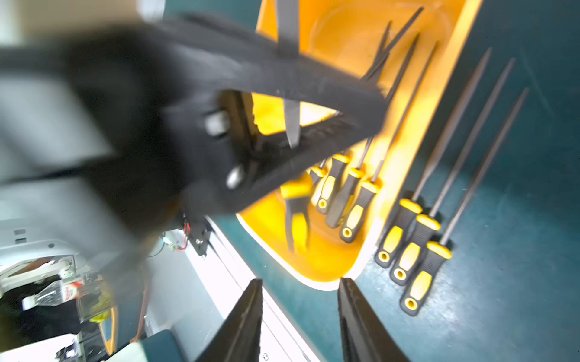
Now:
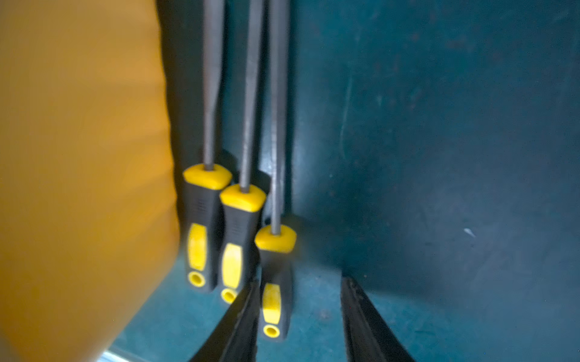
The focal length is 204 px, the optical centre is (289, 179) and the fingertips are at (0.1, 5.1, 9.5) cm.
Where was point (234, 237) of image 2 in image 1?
[417, 240]
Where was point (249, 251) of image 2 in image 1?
[421, 252]
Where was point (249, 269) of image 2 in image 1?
[419, 260]
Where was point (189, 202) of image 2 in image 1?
[397, 215]
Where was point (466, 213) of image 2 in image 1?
out of view
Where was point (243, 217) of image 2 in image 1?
[427, 230]
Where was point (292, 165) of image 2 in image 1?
[461, 214]
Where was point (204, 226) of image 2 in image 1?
[401, 229]
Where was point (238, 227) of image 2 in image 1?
[422, 236]
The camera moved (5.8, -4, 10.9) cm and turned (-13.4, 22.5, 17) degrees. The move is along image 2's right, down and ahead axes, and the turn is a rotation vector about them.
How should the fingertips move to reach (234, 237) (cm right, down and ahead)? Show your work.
Same point in image 1: (417, 240)
Lens distortion: small
Corrected for the turn = (417, 240) rotated by (13.4, -22.5, -17) degrees = (326, 163)
Disparity in x = 326 - 234 = 92 px
Pixels from centre = 326 - 289 = 37 px
Depth = (focal length * move right - pixels from centre * move ahead) / disparity = (204 * 5.8 - 37 * 10.9) / 92 = (1183.2 - 403.3) / 92 = 779.9 / 92 = 8.5 cm
Right of the camera = (x - centre x) * depth / focal length = (234 - 289) * 8.5 / 204 = -2.3 cm
Down from the camera = (y - centre y) * depth / focal length = (237 - 179) * 8.5 / 204 = 2.4 cm
From the fingertips = (right, down, depth) - fingertips = (-2.3, 2.4, 8.5) - (0.1, 5.1, 9.5) = (-2.4, -2.7, -1.0) cm
Is that point where the fingertips would close? no
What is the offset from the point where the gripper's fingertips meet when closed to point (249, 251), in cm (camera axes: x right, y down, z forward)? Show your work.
Same point in image 1: (421, 252)
Lens distortion: small
Corrected for the turn = (421, 252) rotated by (13.4, -22.5, -17) degrees = (331, 172)
Disparity in x = 331 - 249 = 82 px
Pixels from centre = 331 - 289 = 42 px
Depth = (focal length * move right - pixels from centre * move ahead) / disparity = (204 * 5.8 - 42 * 10.9) / 82 = (1183.2 - 457.8) / 82 = 725.4 / 82 = 8.8 cm
Right of the camera ≈ -1.7 cm
Down from the camera ≈ 2.9 cm
From the fingertips = (right, down, depth) - fingertips = (-1.7, 2.9, 8.8) - (0.1, 5.1, 9.5) = (-1.8, -2.2, -0.7) cm
Is that point where the fingertips would close? no
